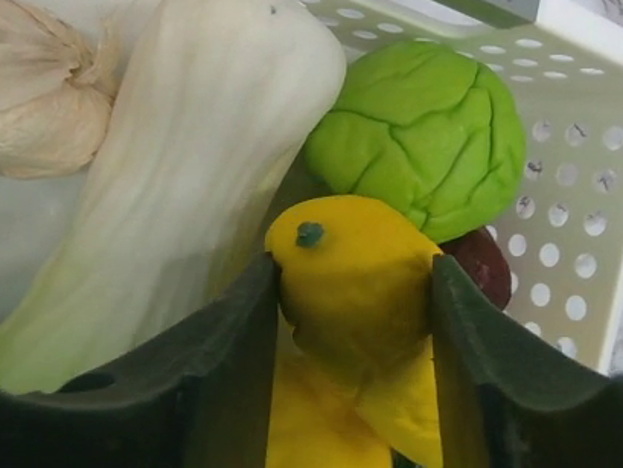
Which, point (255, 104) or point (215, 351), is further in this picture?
point (255, 104)

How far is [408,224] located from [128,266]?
6.9 cm

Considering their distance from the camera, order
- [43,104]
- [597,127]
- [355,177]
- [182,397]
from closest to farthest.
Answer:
[182,397] → [43,104] → [355,177] → [597,127]

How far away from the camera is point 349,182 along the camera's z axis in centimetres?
17.4

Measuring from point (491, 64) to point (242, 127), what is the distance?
10.0 cm

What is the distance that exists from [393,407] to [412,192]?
0.059 meters

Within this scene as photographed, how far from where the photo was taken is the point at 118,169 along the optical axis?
0.513ft

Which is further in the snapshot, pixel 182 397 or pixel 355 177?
pixel 355 177

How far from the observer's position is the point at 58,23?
0.149 meters

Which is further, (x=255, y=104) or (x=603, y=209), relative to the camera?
(x=603, y=209)

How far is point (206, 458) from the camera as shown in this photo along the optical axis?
78 mm

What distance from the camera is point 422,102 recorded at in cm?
16.4

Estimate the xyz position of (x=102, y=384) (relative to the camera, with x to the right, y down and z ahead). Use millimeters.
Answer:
(-25, 18, 78)

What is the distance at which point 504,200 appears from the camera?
18.2 cm

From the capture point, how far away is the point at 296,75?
149mm

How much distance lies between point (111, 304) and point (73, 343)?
0.040ft

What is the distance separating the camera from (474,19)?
167mm

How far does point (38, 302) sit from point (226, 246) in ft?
0.158

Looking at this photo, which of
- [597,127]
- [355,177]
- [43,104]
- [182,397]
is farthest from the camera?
[597,127]

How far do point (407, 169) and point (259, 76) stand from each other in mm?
49

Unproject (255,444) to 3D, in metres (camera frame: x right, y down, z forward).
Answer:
(-0.009, 0.036, 0.106)

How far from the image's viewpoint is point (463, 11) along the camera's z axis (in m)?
0.153

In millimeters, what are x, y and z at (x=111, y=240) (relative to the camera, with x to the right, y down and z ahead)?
(-48, 1, 153)
